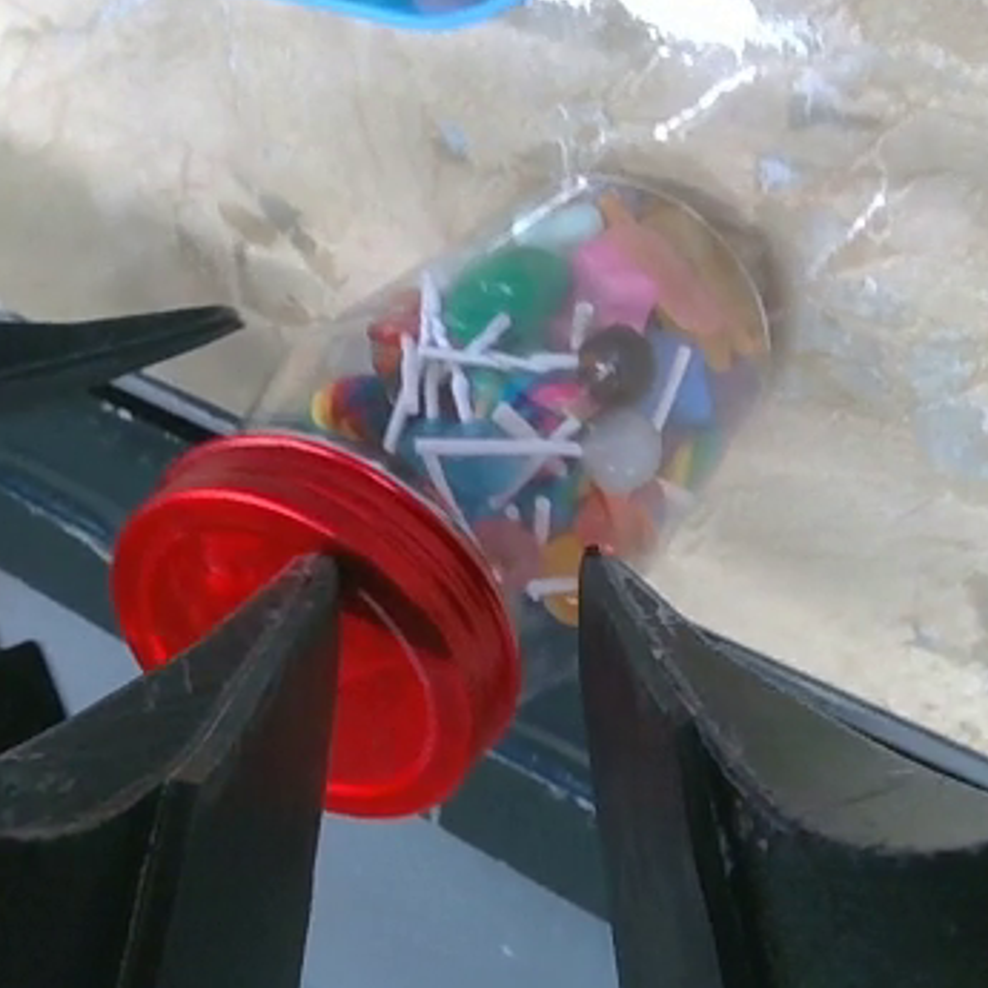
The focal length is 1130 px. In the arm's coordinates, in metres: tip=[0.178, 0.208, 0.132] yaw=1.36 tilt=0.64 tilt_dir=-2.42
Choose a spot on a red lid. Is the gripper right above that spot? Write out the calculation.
Red lid: at (253, 502)
Where the gripper would land: (468, 556)
Offset right in the picture ≈ -0.026 m
Offset up in the picture ≈ 0.007 m
Picture right, in the arm's axes = (cos(yaw), sin(yaw)) = (cos(1.36), sin(1.36)) = (0.209, 0.978)
Picture up, in the arm's axes = (-sin(yaw), cos(yaw)) = (-0.978, 0.209)
Move = offset right × picture right + offset up × picture up = -0.026 × (0.209, 0.978) + 0.007 × (-0.978, 0.209) = (-0.012, -0.024) m
New position = tip + move = (0.178, 0.208) + (-0.012, -0.024) = (0.166, 0.184) m
Distance to move = √((-0.012)² + (-0.024)²) = 0.027 m
Lined up (within 0.02 m)? 0.027 ≥ 0.02, so no
